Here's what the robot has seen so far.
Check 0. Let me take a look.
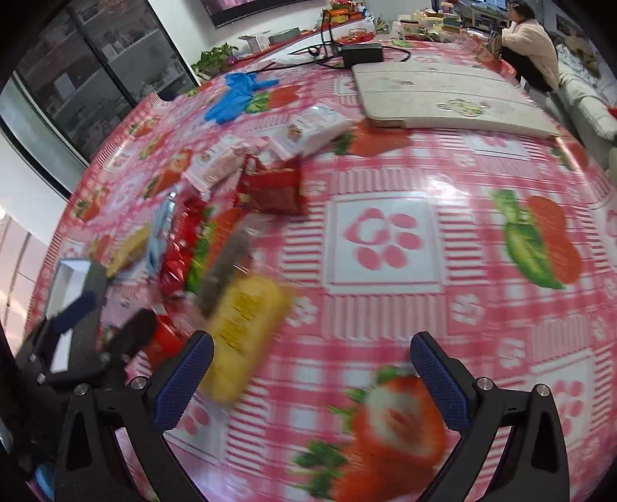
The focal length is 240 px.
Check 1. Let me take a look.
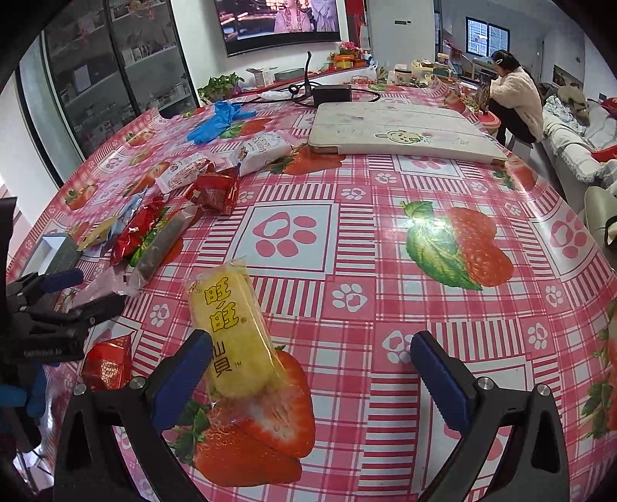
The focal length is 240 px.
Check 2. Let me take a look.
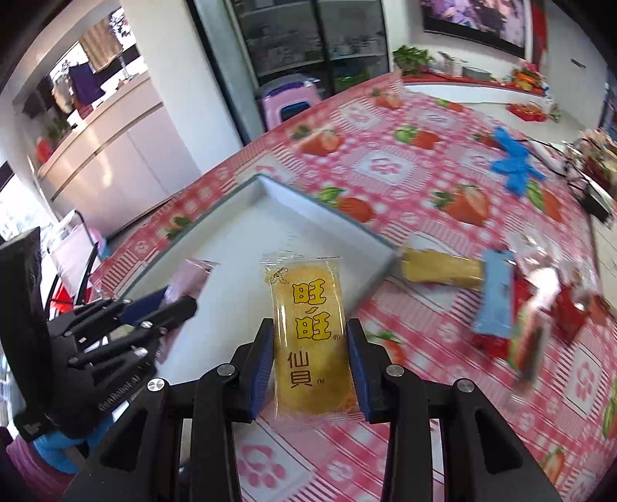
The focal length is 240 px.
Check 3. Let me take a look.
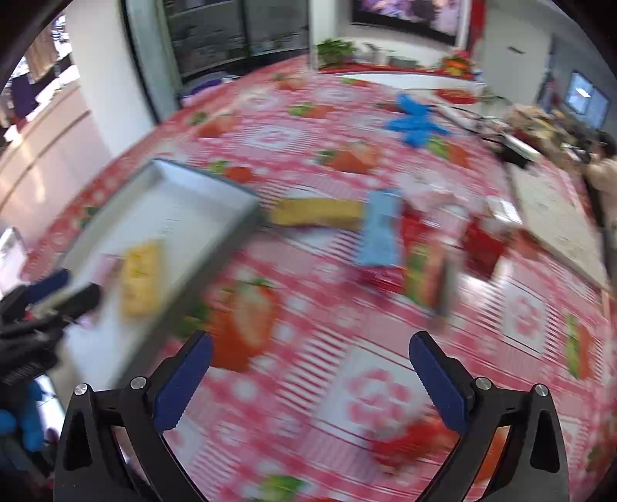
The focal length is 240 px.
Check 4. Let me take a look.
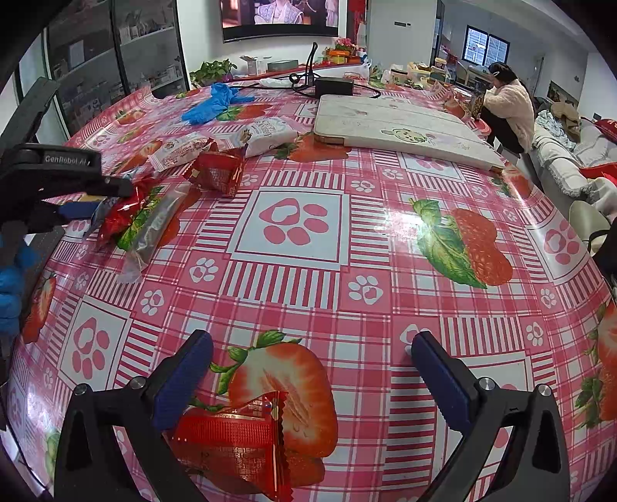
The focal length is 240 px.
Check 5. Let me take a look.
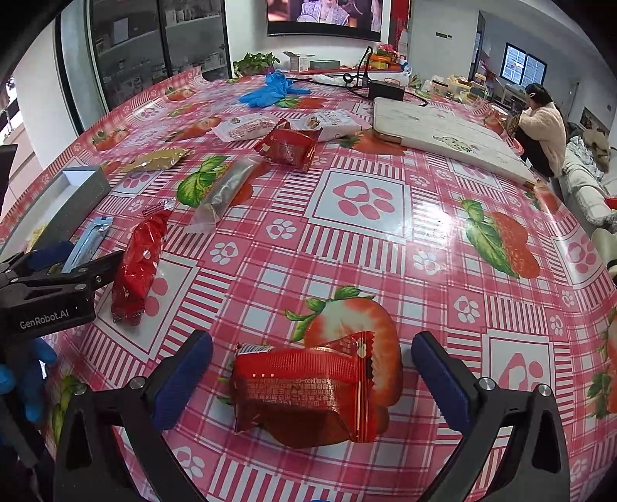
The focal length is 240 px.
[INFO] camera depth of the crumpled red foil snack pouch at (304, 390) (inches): 3
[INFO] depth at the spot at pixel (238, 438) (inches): 3
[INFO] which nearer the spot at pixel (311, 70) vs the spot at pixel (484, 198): spot at pixel (484, 198)
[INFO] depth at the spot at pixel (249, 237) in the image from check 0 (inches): 7
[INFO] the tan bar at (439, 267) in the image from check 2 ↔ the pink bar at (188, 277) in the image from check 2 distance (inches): 9
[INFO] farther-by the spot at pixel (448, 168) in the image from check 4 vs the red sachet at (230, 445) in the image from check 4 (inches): 6
